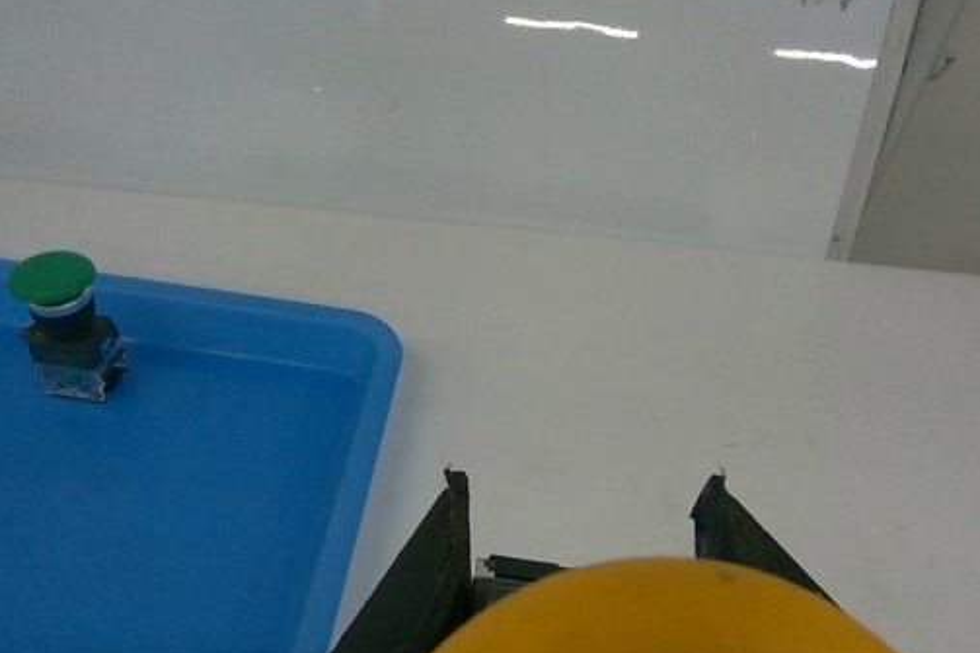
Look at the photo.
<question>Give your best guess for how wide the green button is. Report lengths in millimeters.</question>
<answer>38 mm</answer>
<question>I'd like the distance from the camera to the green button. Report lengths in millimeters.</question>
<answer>370 mm</answer>
